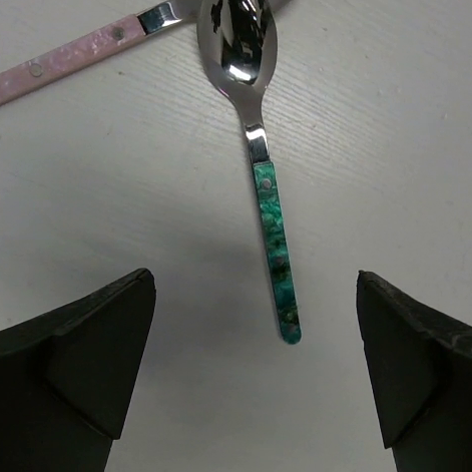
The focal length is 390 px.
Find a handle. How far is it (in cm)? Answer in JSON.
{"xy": [277, 251], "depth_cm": 23.5}
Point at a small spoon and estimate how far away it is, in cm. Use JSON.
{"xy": [237, 26], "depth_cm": 19.3}
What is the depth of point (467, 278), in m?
0.267
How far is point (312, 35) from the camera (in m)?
0.222
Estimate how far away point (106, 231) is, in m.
0.226
